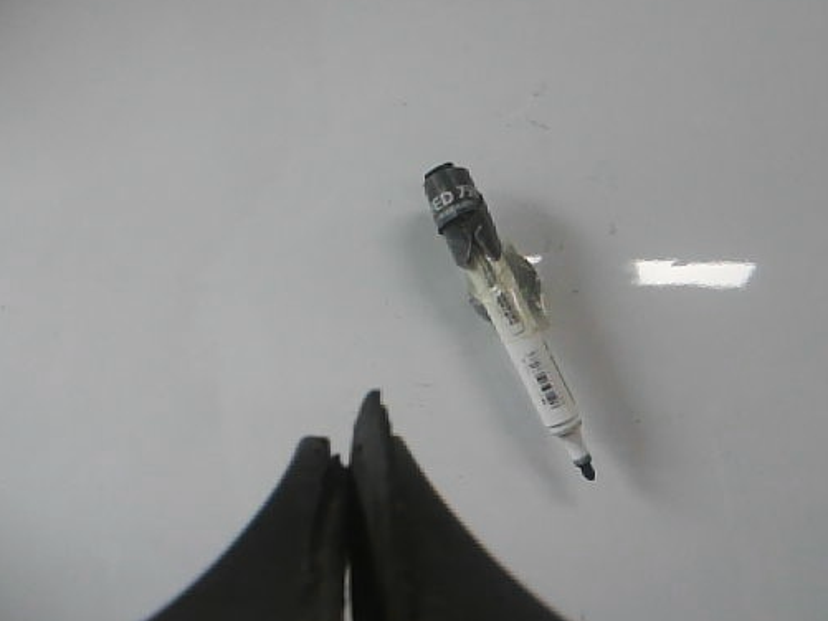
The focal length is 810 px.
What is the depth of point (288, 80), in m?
0.361
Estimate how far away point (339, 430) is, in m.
0.349
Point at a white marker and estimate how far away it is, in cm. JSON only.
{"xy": [513, 321], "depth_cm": 32.2}
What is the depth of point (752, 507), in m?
0.335
